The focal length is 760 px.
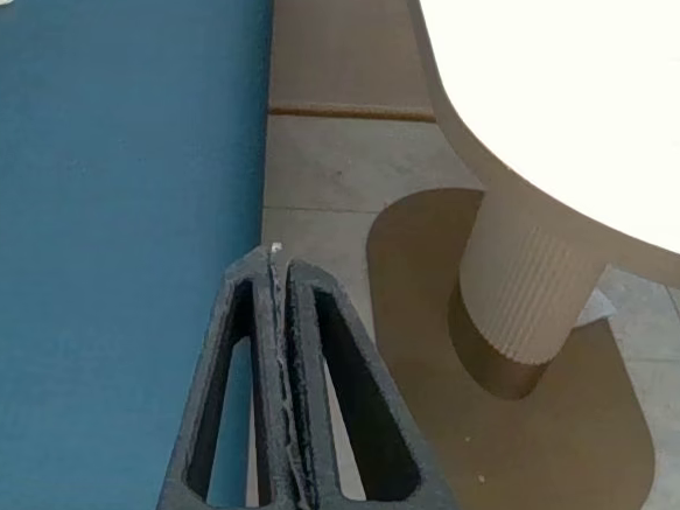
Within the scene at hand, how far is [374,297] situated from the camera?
1.361 meters

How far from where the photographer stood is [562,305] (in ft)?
3.566

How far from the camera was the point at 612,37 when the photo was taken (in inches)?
20.35

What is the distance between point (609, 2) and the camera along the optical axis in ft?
1.808

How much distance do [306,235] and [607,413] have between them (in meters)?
0.599

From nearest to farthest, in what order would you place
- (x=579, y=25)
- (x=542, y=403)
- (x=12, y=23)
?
1. (x=579, y=25)
2. (x=12, y=23)
3. (x=542, y=403)

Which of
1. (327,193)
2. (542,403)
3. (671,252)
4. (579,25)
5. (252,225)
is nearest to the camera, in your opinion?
(671,252)

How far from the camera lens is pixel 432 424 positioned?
1.183m

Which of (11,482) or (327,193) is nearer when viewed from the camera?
(11,482)

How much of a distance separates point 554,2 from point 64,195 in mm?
484

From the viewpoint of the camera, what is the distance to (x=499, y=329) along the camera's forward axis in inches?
45.21

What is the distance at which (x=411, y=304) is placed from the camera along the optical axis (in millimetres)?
1357

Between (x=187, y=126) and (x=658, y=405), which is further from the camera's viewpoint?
(x=658, y=405)

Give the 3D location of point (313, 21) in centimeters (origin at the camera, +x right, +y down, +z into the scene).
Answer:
(-6.3, -48.0, 162.3)

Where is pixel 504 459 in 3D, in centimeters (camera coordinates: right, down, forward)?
(23.7, 30.1, 116.4)

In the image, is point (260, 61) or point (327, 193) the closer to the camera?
point (260, 61)

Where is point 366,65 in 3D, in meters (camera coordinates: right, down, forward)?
(0.049, -0.405, 1.710)

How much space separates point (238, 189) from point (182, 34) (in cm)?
31.7

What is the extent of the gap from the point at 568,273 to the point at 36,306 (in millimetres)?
679

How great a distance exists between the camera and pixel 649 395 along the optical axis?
4.324 feet

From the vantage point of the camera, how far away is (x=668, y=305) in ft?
4.802

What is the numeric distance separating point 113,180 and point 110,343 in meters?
0.223

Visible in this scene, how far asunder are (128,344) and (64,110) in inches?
14.49
